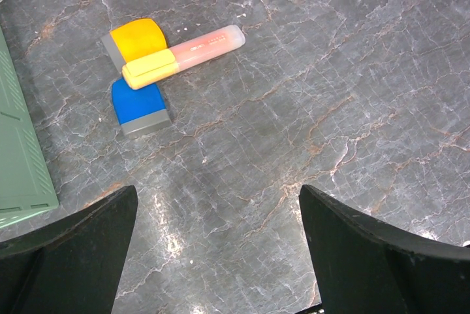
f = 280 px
> To approach the blue eraser from its side facing away from the gripper, should you come in from the right or left, in the camera's view?
left
> To set a cup down right next to the blue eraser, which side of the image should it go on, right or left?
left
> Assuming grippers parked at each side edge of the image and the closer one picks things up, will the left gripper pick up the yellow block at (139, 39)?
yes
